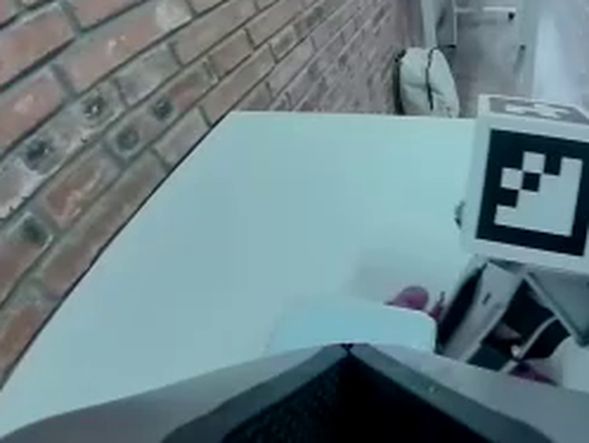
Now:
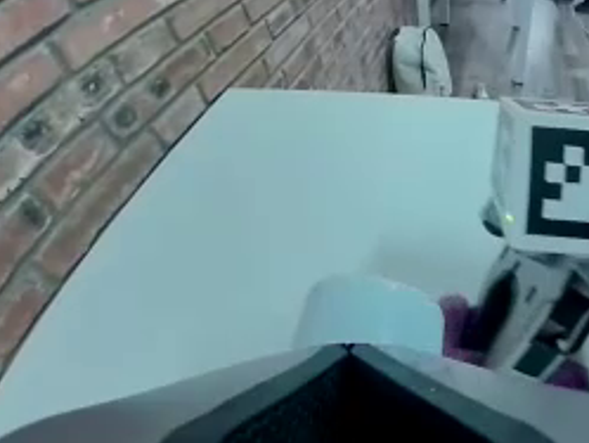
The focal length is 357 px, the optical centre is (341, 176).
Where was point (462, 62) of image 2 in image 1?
[469, 83]
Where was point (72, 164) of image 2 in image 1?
[74, 184]
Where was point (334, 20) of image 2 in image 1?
[339, 43]
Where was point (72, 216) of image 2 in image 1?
[73, 235]
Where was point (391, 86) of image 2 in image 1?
[398, 108]
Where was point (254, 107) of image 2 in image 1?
[253, 129]
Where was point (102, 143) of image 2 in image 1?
[105, 164]
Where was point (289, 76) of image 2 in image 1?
[293, 99]
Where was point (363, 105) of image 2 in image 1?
[361, 126]
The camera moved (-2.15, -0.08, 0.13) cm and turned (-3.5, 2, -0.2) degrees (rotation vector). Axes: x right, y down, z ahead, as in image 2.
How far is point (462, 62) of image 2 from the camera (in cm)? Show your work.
In image 1: (469, 83)
Lens distortion: small
Without the rotation = (469, 83) rotated by (3.5, -2, 0.2) degrees = (458, 61)
Disparity in x = 458 - 462 = -4 px, too small to triangulate
Depth by eye ~ 215.8 cm
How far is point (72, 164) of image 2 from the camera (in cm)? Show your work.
In image 1: (74, 184)
Lens distortion: too large to triangulate
Depth by eye ~ 38.0 cm
